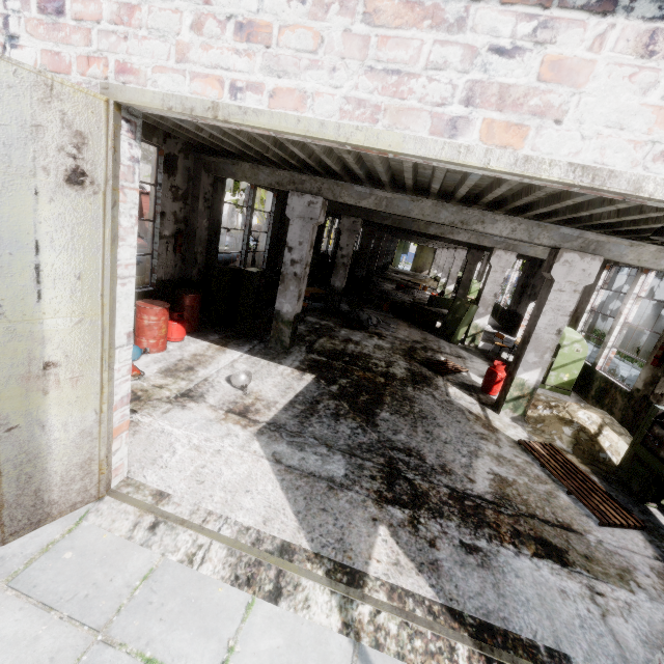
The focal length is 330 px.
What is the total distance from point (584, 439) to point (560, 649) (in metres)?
5.10

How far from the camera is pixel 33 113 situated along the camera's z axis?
2.23m

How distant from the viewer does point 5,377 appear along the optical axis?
2.58 meters

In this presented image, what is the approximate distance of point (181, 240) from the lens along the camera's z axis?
8266 millimetres

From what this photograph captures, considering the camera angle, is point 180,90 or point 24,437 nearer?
point 180,90

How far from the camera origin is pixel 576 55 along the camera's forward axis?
1885 mm

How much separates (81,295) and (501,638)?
16.3 feet

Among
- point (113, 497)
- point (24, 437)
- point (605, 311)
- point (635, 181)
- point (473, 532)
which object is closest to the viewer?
point (635, 181)

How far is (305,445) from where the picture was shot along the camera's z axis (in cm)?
527

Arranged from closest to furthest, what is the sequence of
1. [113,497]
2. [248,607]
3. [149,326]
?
[248,607] < [113,497] < [149,326]

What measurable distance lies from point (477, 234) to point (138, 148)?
12.1 m

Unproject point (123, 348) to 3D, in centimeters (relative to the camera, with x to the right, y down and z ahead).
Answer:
(-213, 16, 340)

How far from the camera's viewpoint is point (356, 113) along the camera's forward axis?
2217 millimetres

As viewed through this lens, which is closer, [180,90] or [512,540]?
[180,90]

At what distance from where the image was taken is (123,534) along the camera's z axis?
3416 millimetres

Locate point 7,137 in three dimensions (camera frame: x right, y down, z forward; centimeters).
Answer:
(-212, -127, 217)

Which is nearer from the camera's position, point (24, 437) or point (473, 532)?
point (24, 437)

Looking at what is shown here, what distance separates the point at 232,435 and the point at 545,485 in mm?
5295

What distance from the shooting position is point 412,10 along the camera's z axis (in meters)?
2.01

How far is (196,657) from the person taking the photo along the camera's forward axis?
264 cm

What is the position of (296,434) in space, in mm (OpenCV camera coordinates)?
(-593, 1694, 5504)

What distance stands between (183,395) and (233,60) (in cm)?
503

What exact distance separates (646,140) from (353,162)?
15.6ft
